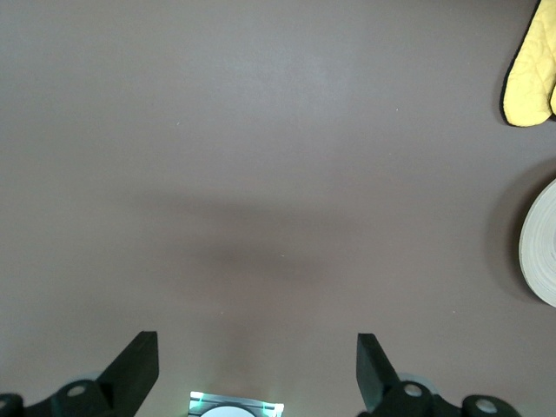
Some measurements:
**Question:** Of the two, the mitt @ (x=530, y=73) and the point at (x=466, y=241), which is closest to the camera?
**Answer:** mitt @ (x=530, y=73)

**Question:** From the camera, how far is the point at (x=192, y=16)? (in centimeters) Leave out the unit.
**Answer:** 53.1

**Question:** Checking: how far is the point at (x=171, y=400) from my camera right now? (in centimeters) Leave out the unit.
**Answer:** 70.1

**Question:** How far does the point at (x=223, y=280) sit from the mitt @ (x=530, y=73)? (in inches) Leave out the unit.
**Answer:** 25.0

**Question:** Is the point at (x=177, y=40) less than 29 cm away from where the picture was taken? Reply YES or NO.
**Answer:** NO

